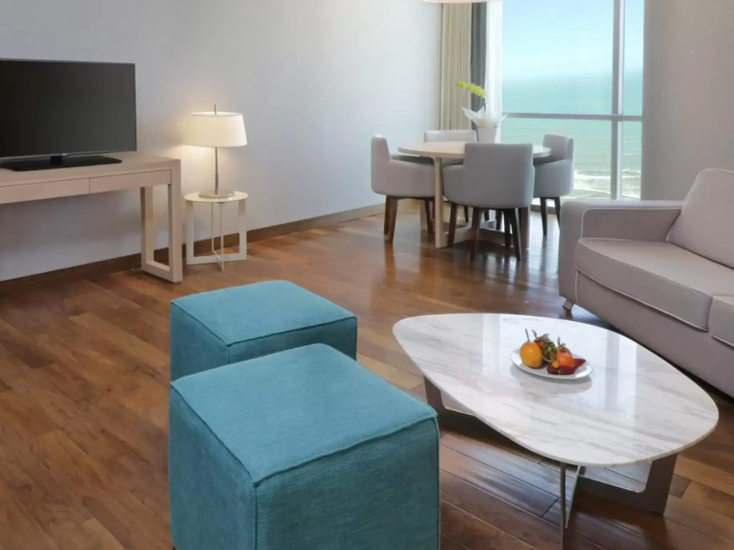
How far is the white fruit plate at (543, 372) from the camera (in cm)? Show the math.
Endpoints: (511, 361), (591, 372)
Actual size: about 22.6 cm
Size in pixels = sqrt((591 - 511)^2 + (372 - 361)^2) = 81 px
Focal length: about 690 px
Distance from the camera = focal length * actual size / size in pixels = 690 * 22.6 / 81 = 192.5 cm
